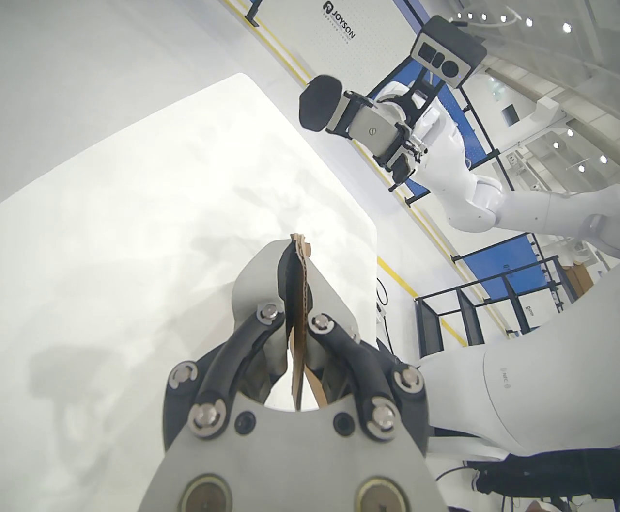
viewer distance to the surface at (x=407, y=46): 2.139 m.
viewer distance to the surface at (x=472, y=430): 0.440 m.
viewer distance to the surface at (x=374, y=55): 2.268 m.
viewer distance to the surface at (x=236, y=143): 0.438 m.
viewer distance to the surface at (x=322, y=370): 0.086 m.
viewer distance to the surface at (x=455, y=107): 2.394 m.
